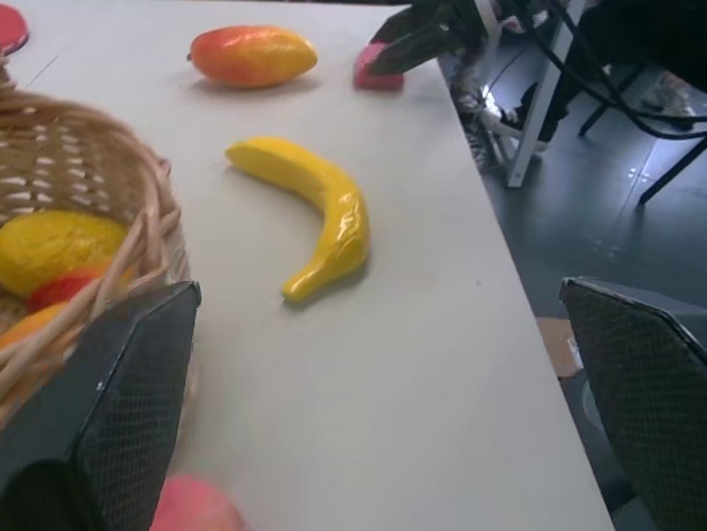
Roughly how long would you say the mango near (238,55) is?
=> 11.8 centimetres
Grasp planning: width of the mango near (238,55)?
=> 5.5 centimetres
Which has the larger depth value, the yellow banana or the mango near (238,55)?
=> the mango
